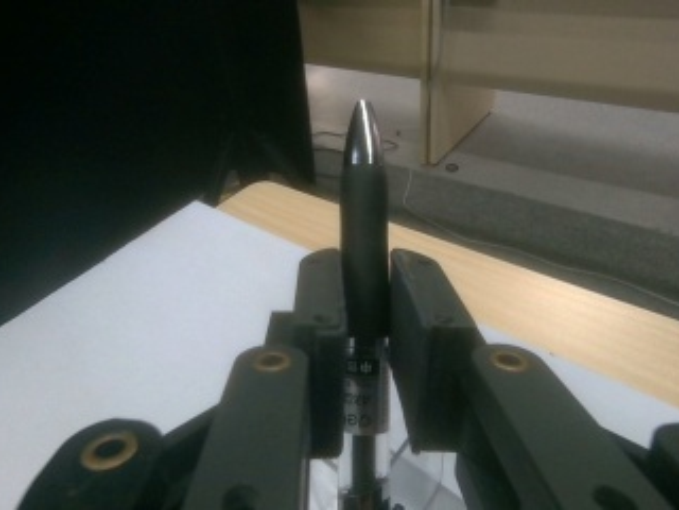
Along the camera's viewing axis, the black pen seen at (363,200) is 9 centimetres out.
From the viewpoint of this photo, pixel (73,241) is 102 centimetres away.
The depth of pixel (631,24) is 126 centimetres.
